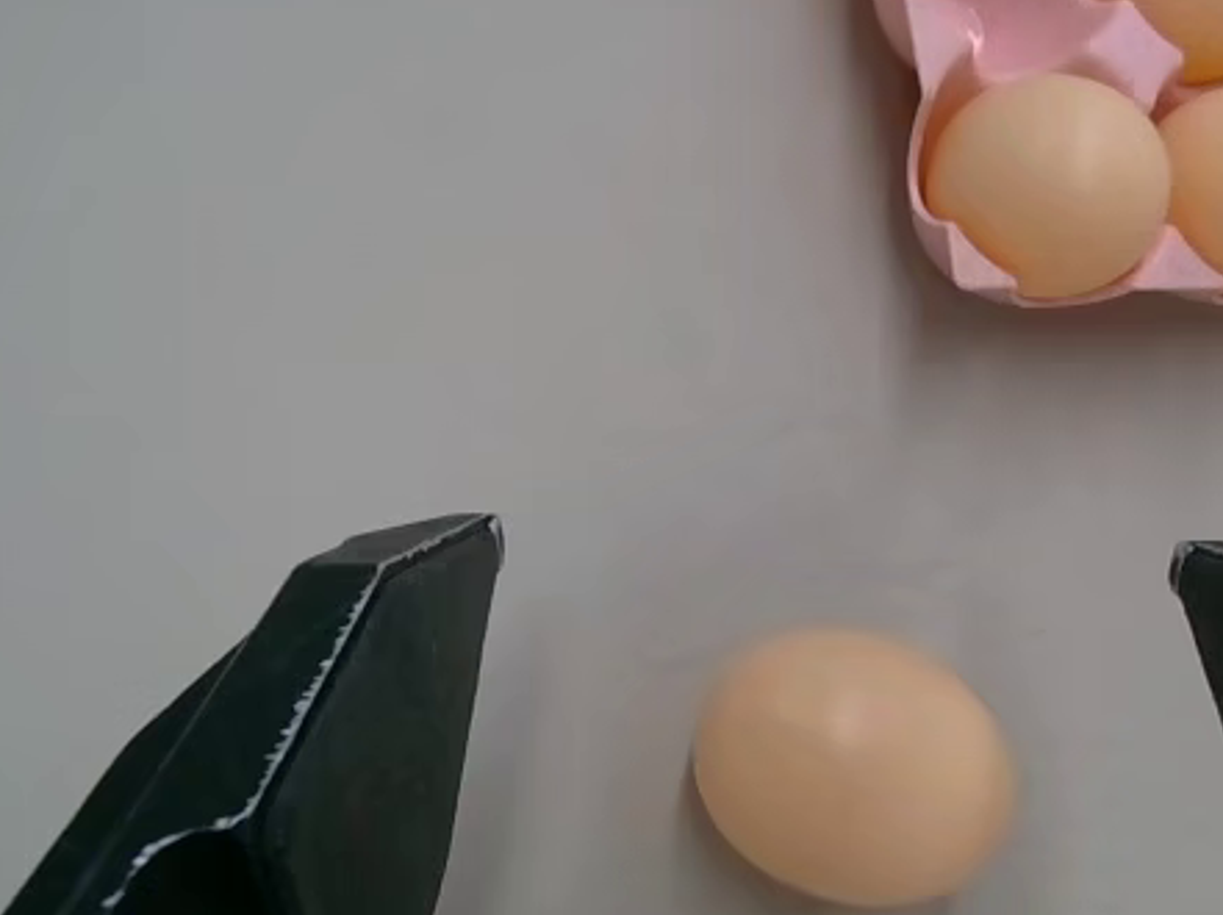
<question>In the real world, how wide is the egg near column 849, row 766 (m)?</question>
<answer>The egg near column 849, row 766: about 0.042 meters.</answer>
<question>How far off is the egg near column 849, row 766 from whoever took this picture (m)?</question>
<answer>It's roughly 0.136 meters from the lens.</answer>
